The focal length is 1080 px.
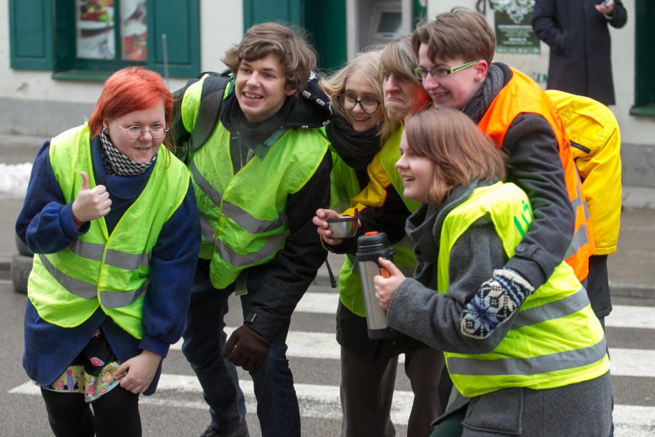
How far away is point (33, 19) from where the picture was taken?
45.6ft

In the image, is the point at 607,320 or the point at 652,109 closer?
the point at 607,320

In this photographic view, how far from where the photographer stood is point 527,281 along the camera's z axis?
2805 mm

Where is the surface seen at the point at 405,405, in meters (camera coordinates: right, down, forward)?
(0.41, 0.97, 5.57)

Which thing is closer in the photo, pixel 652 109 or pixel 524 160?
pixel 524 160

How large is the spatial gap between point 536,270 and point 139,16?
458 inches

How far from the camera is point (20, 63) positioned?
1397cm

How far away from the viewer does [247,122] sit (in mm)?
4102

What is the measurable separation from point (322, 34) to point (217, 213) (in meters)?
8.91

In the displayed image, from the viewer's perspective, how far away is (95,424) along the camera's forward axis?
377 centimetres

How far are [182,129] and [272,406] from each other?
1145 millimetres

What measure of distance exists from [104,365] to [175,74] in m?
9.79

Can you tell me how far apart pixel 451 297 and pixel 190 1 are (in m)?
10.6

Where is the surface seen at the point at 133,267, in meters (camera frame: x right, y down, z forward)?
(-0.66, 0.17, 3.66)

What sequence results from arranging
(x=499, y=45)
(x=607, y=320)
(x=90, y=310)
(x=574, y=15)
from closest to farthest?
(x=90, y=310), (x=607, y=320), (x=574, y=15), (x=499, y=45)

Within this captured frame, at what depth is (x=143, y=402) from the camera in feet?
18.6

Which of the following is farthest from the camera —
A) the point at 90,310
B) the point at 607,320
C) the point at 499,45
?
the point at 499,45

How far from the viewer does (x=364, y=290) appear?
3.15 metres

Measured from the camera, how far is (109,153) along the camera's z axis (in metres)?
3.62

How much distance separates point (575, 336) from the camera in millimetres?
2930

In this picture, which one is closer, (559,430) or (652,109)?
(559,430)

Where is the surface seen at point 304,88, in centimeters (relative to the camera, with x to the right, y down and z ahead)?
(-9, -50, 412)

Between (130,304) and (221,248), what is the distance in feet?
1.92
